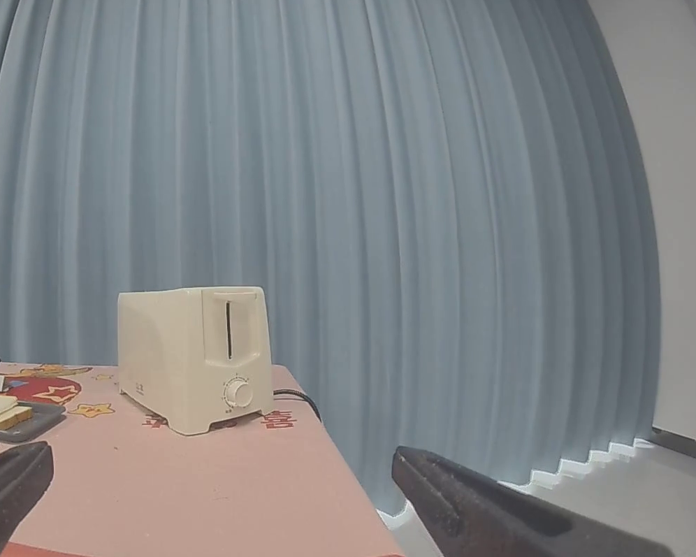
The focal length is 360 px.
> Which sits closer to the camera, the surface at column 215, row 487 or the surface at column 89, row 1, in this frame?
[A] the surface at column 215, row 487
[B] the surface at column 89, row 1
A
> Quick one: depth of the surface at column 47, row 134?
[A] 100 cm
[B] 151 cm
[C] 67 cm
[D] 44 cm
A
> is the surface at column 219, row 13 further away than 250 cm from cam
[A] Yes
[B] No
B
